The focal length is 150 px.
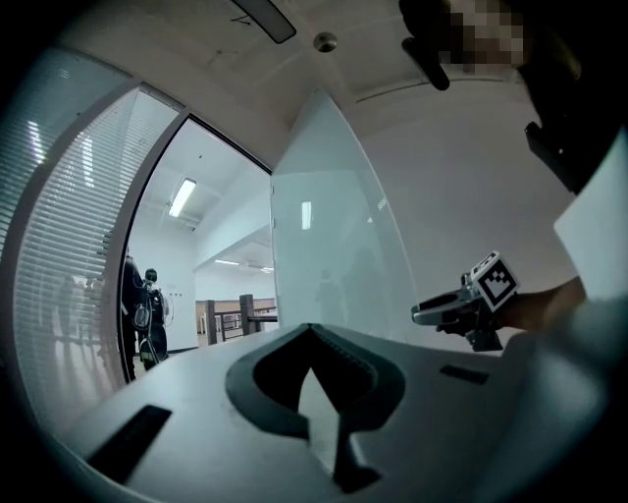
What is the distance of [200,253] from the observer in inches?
125.88

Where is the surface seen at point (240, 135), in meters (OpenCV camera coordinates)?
(-0.609, -0.988, 1.010)

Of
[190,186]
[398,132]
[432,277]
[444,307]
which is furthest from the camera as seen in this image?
[190,186]

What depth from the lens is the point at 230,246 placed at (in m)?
2.482

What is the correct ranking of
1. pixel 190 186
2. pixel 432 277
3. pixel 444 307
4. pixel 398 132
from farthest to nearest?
1. pixel 190 186
2. pixel 398 132
3. pixel 432 277
4. pixel 444 307

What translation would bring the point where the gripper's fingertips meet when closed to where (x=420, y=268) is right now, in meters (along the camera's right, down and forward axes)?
(0.687, 0.065, 0.715)

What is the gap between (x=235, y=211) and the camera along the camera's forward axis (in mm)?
2601

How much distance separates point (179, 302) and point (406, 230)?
185.41 inches

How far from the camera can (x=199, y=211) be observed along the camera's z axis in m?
3.264

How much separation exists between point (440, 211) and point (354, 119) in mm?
1712

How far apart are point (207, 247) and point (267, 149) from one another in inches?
109.50

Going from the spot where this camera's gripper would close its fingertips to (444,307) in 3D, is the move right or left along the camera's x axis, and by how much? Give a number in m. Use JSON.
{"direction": "right", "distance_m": 0.222}

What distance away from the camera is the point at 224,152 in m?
2.241

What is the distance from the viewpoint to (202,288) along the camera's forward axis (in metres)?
3.308

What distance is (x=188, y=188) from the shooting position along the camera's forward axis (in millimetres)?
1912

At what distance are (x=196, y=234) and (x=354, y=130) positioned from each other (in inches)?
173.10

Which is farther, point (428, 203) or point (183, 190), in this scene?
point (183, 190)

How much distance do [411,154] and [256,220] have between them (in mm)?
2137

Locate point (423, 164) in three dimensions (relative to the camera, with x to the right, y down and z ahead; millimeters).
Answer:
(883, -681, 916)

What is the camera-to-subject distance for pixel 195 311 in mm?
3227

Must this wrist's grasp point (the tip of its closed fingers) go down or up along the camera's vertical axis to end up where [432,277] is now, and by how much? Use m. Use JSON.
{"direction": "down", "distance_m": 0.120}

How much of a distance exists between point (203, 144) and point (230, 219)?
4.934 ft

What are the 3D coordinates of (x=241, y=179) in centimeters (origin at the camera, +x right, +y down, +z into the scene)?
(-144.4, -146.3, 271.8)

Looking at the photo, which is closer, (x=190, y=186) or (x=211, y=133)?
(x=211, y=133)

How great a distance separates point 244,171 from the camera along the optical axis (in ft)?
8.864

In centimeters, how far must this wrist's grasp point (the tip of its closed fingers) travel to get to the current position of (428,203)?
117.6
